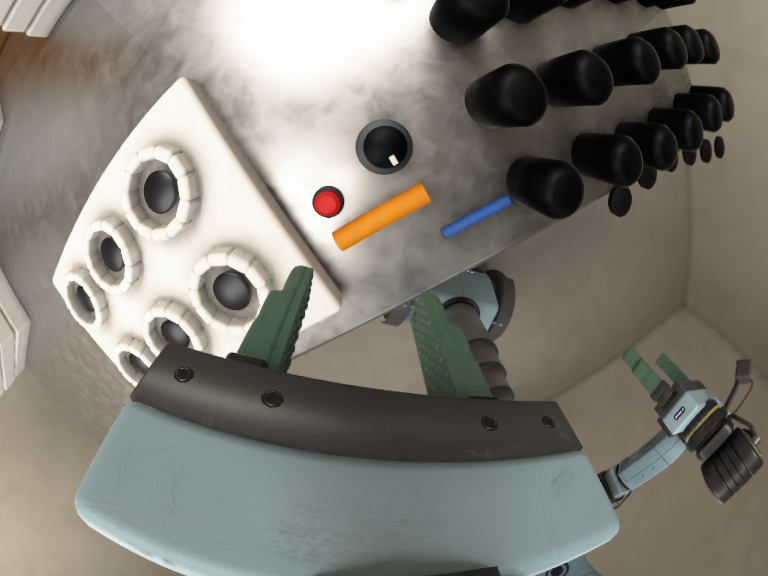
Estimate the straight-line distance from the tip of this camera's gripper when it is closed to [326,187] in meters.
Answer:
0.333

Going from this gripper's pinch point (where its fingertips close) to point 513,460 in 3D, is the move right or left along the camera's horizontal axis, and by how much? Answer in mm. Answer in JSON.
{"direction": "right", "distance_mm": 39}

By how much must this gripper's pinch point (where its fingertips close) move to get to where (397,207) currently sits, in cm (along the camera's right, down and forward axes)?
(3.0, -12.5, 27.6)

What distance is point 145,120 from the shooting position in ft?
0.994

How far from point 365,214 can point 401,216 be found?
56 millimetres

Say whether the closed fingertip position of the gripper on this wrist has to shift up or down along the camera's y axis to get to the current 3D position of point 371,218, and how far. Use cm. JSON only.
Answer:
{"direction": "up", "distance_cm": 11.0}

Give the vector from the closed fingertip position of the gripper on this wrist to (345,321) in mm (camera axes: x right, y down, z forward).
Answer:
(-64, 61, 408)

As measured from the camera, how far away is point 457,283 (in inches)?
46.31

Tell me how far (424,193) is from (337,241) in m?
0.152

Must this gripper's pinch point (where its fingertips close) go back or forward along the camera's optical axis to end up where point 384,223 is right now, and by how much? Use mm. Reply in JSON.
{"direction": "forward", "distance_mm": 288}

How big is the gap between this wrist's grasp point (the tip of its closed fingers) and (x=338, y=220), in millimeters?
342

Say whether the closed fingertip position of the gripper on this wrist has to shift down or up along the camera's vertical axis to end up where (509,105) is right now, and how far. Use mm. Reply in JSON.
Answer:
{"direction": "up", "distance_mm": 229}

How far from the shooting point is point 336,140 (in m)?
0.407

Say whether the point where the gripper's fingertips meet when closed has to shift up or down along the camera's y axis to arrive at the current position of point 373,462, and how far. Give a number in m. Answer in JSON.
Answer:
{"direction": "down", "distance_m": 0.028}

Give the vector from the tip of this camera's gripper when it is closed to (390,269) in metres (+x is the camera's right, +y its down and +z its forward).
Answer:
(0.022, -0.037, 0.362)

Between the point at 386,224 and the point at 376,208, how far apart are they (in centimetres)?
2.9

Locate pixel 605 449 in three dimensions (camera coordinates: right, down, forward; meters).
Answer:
(1.590, 1.159, 1.449)

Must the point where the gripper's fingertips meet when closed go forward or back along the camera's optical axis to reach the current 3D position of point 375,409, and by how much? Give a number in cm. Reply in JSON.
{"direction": "back", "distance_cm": 9.2}

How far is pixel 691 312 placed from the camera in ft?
5.346

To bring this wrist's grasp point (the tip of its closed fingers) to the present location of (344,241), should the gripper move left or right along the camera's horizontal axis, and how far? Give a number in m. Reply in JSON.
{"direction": "left", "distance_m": 0.051}
